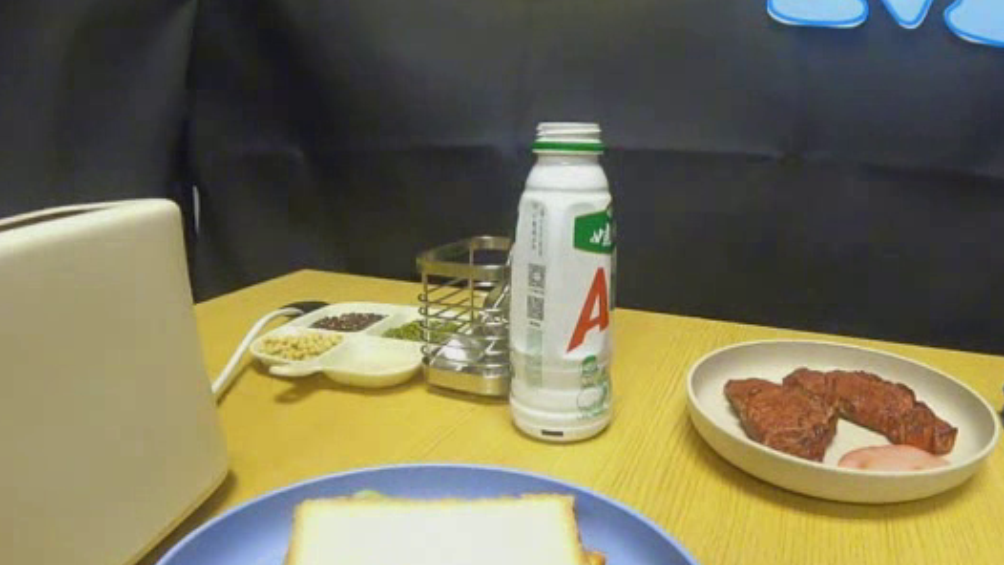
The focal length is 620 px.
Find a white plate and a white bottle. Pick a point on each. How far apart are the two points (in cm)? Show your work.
White plate: pixel (754, 359), depth ≈ 45.7 cm
White bottle: pixel (567, 197), depth ≈ 32.5 cm
Gap in the image plane ≈ 17.7 cm
Depth gap = 45.7 - 32.5 = 13.2 cm
Straight-line distance = √(gap in the image plane² + depth gap²) = √(17.7² + 13.2²) = 22.1 cm
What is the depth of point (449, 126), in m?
0.70
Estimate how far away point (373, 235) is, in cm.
77.4
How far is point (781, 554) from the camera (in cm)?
25.5
